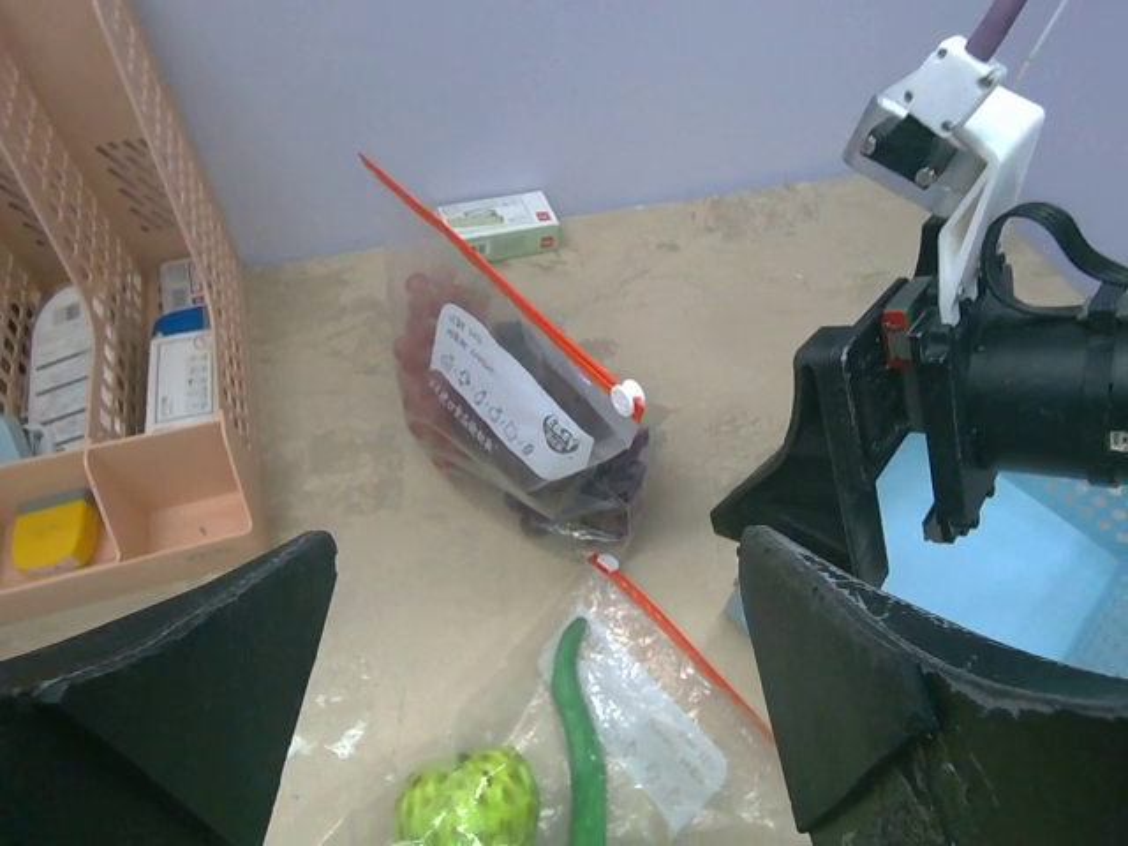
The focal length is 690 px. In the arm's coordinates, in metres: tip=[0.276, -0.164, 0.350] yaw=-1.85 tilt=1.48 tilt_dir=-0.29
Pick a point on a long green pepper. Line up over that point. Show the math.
Long green pepper: pixel (586, 749)
Going straight down, the gripper lands at: (519, 783)
Gap right in the image ≈ 0.041 m
Gap up in the image ≈ 0.030 m
Image right, in the arm's axes = (cos(yaw), sin(yaw)) = (cos(-1.85), sin(-1.85)) = (-0.276, -0.961)
Image up, in the arm's axes = (-sin(yaw), cos(yaw)) = (0.961, -0.276)
Move = gap right × image right + gap up × image up = 0.041 × (-0.276, -0.961) + 0.030 × (0.961, -0.276) = (0.018, -0.048) m
Goal = tip + move = (0.276, -0.164) + (0.018, -0.048) = (0.294, -0.212) m
Length of the move = √(0.018² + (-0.048)²) = 0.051 m
Already lined up (within 0.02 m)? 0.051 ≥ 0.02, so no
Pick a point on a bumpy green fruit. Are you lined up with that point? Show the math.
Bumpy green fruit: pixel (480, 801)
Going straight down, the gripper lands at: (519, 783)
Gap right in the image ≈ -0.019 m
Gap up in the image ≈ -0.009 m
Image right, in the arm's axes = (cos(yaw), sin(yaw)) = (cos(-1.85), sin(-1.85)) = (-0.276, -0.961)
Image up, in the arm's axes = (-sin(yaw), cos(yaw)) = (0.961, -0.276)
Move = gap right × image right + gap up × image up = -0.019 × (-0.276, -0.961) + (-0.009) × (0.961, -0.276) = (-0.003, 0.021) m
Goal = tip + move = (0.276, -0.164) + (-0.003, 0.021) = (0.273, -0.143) m
Length of the move = √((-0.003)² + 0.021²) = 0.021 m
Lined up (within 0.02 m)? 0.021 ≥ 0.02, so no
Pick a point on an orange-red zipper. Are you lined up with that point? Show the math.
Orange-red zipper: pixel (582, 360)
Going straight down, the gripper lands at: (519, 783)
Gap right in the image ≈ 0.024 m
Gap up in the image ≈ 0.161 m
Image right, in the arm's axes = (cos(yaw), sin(yaw)) = (cos(-1.85), sin(-1.85)) = (-0.276, -0.961)
Image up, in the arm's axes = (-sin(yaw), cos(yaw)) = (0.961, -0.276)
Move = gap right × image right + gap up × image up = 0.024 × (-0.276, -0.961) + 0.161 × (0.961, -0.276) = (0.148, -0.068) m
Goal = tip + move = (0.276, -0.164) + (0.148, -0.068) = (0.424, -0.232) m
Length of the move = √(0.148² + (-0.068)²) = 0.163 m
Lined up (within 0.02 m)? 0.163 ≥ 0.02, so no
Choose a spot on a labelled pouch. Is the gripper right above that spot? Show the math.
Labelled pouch: pixel (512, 409)
Going straight down, the gripper lands at: (519, 783)
Gap right in the image ≈ -0.012 m
Gap up in the image ≈ 0.176 m
Image right, in the arm's axes = (cos(yaw), sin(yaw)) = (cos(-1.85), sin(-1.85)) = (-0.276, -0.961)
Image up, in the arm's axes = (-sin(yaw), cos(yaw)) = (0.961, -0.276)
Move = gap right × image right + gap up × image up = -0.012 × (-0.276, -0.961) + 0.176 × (0.961, -0.276) = (0.172, -0.037) m
Goal = tip + move = (0.276, -0.164) + (0.172, -0.037) = (0.448, -0.201) m
Length of the move = √(0.172² + (-0.037)²) = 0.176 m
Lined up (within 0.02 m)? 0.176 ≥ 0.02, so no
